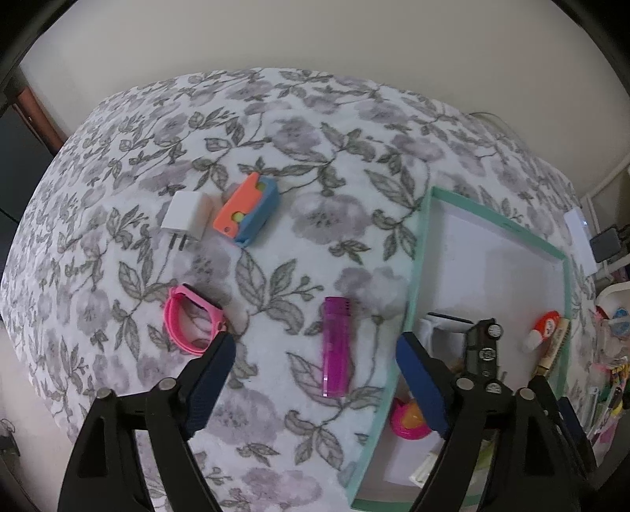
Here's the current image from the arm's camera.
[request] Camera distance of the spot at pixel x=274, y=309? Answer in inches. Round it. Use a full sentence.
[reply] The z-distance from the camera to the spot at pixel x=274, y=309 is 8in.
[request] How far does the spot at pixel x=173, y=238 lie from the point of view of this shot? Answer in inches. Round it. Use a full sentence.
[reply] The distance between the camera and the spot at pixel x=173, y=238 comes out to 9in.
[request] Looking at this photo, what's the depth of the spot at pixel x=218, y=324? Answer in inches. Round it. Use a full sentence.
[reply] The z-distance from the camera to the spot at pixel x=218, y=324 is 7in.
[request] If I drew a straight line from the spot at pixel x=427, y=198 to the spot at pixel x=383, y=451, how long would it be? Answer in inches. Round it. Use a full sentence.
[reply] The Euclidean distance from the spot at pixel x=427, y=198 to the spot at pixel x=383, y=451 measures 9in.
